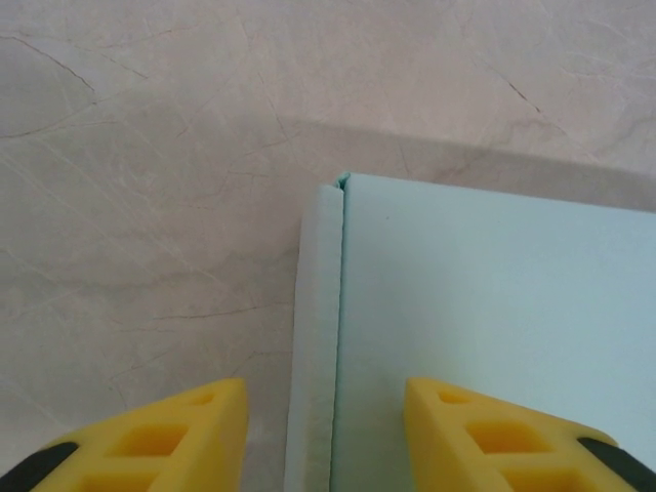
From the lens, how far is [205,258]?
131mm

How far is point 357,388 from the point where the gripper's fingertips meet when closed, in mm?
8

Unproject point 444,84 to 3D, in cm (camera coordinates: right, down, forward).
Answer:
(4.8, -6.4, 15.8)

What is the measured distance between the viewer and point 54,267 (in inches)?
4.77

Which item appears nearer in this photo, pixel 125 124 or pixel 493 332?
pixel 493 332

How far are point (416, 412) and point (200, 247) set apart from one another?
8.3 cm

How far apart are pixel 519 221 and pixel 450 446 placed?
0.069 metres

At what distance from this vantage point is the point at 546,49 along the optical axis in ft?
0.562

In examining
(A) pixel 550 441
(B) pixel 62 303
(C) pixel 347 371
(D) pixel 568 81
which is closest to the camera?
(A) pixel 550 441

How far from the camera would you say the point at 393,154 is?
14.9cm

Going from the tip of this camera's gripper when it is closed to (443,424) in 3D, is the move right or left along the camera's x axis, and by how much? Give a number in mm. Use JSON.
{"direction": "right", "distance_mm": 20}

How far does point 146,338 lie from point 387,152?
10.4cm

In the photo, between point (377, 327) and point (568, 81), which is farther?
point (568, 81)

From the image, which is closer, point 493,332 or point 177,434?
point 177,434

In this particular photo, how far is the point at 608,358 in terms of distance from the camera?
0.355 feet

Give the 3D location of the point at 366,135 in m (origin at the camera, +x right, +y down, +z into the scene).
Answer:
(0.016, -0.041, 0.148)

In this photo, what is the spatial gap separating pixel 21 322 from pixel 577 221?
0.164 m

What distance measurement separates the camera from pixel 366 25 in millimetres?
155

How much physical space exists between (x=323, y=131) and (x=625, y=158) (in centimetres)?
13.3

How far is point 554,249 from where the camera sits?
0.361ft

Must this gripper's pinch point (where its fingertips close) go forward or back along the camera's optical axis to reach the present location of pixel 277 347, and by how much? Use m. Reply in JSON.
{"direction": "forward", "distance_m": 0.038}

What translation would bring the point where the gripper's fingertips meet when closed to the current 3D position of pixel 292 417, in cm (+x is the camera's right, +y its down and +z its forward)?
(-1.0, 1.7, 3.0)

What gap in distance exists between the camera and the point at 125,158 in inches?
5.12

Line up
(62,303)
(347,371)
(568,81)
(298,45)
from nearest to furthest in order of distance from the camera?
(347,371)
(62,303)
(298,45)
(568,81)

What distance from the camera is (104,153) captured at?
5.07 inches

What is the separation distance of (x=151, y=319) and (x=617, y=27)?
0.231 metres

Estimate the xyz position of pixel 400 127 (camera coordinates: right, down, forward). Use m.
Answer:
(0.029, -0.045, 0.152)
